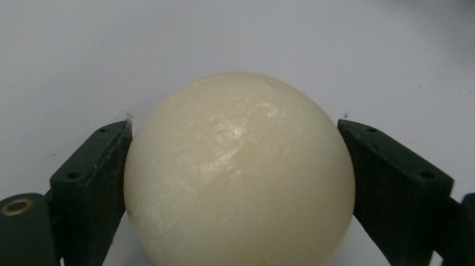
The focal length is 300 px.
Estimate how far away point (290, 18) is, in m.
0.161
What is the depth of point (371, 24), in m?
0.161
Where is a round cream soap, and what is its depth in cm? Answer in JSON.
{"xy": [240, 176], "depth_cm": 7.3}
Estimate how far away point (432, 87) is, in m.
0.146
